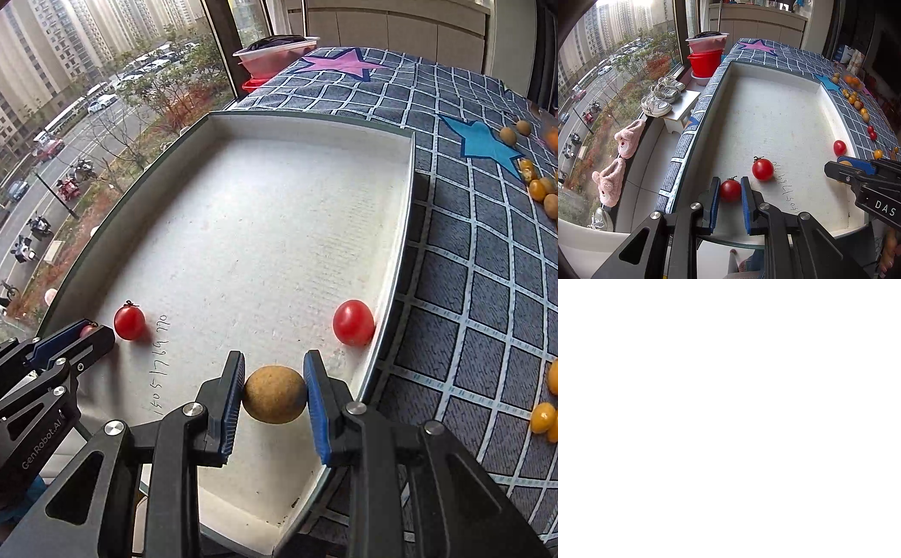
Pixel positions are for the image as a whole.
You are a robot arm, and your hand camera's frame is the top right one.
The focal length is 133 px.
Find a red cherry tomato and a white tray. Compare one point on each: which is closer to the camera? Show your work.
Red cherry tomato: at (730, 190), depth: about 10.8 cm
White tray: at (772, 71), depth: about 23.3 cm
Compare the depths: 10.8 < 23.3
Answer: red cherry tomato
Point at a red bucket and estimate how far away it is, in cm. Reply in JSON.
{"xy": [706, 62], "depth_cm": 96.6}
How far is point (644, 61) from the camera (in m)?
0.75
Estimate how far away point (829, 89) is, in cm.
27.5
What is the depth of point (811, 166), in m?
0.14
